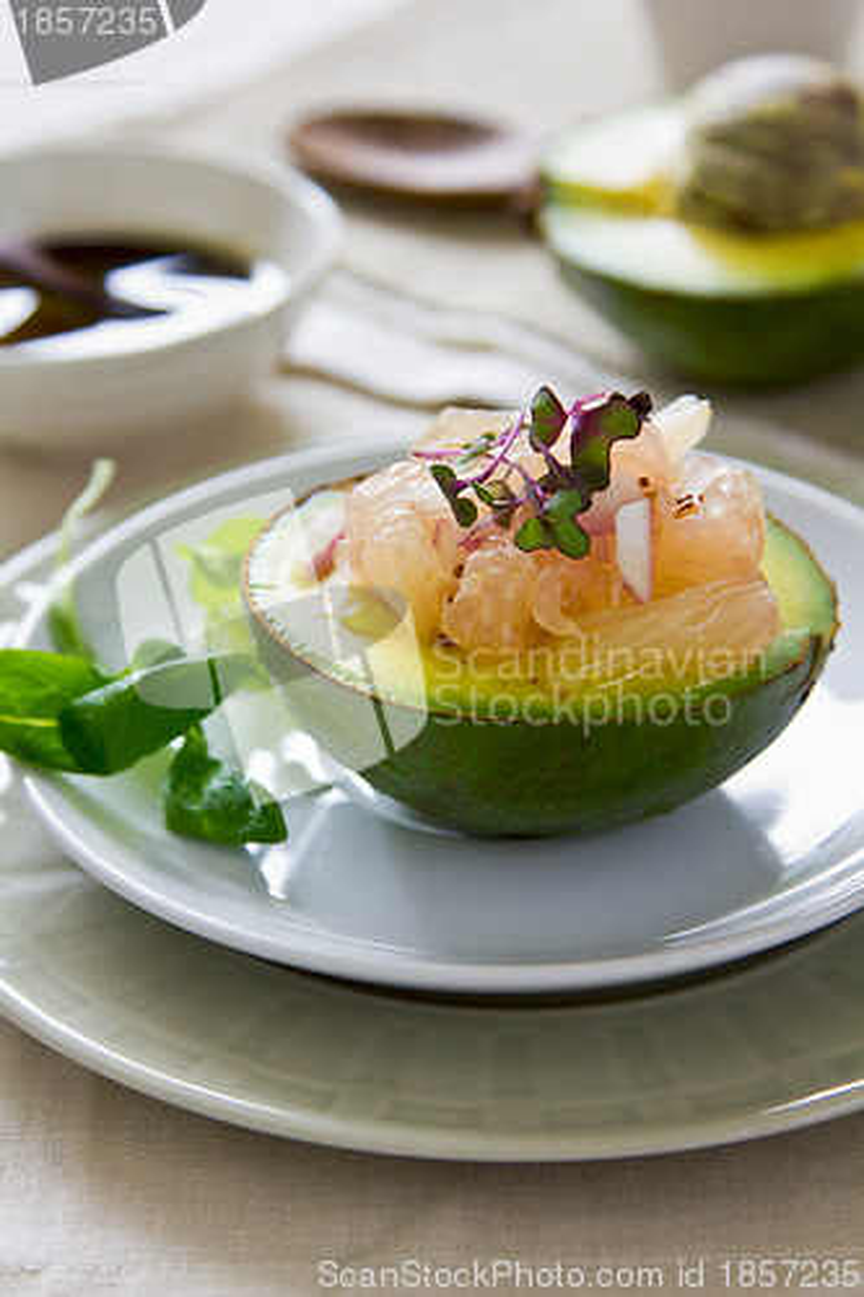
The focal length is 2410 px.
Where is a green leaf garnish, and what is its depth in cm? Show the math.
Pixel: (556, 468)
Opposite edges: (455, 517), (649, 408)
Span in pixels = √((649 − 455)² + (517 − 408)²) = 223 px
Actual span ≈ 3.8 cm
Depth = focal length × actual span / span in pixels = 2410 × 3.8 / 223 = 41.1 cm
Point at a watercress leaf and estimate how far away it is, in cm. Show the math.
Pixel: (149, 709)
Opposite edges: (68, 748), (255, 662)
Span in pixels = √((255 − 68)² + (748 − 662)²) = 206 px
Actual span ≈ 3.7 cm
Depth = focal length × actual span / span in pixels = 2410 × 3.7 / 206 = 43.3 cm
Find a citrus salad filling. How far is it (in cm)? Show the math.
Pixel: (569, 535)
Opposite edges: (346, 514), (761, 546)
Span in pixels = √((761 − 346)² + (546 − 514)²) = 416 px
Actual span ≈ 7.1 cm
Depth = focal length × actual span / span in pixels = 2410 × 7.1 / 416 = 41.1 cm
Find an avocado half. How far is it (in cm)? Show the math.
Pixel: (520, 719)
Opposite edges: (271, 673), (784, 725)
Span in pixels = √((784 − 271)² + (725 − 673)²) = 516 px
Actual span ≈ 8.7 cm
Depth = focal length × actual span / span in pixels = 2410 × 8.7 / 516 = 40.6 cm
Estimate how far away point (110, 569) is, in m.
0.486
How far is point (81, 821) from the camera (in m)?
0.417
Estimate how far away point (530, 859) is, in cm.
42.2
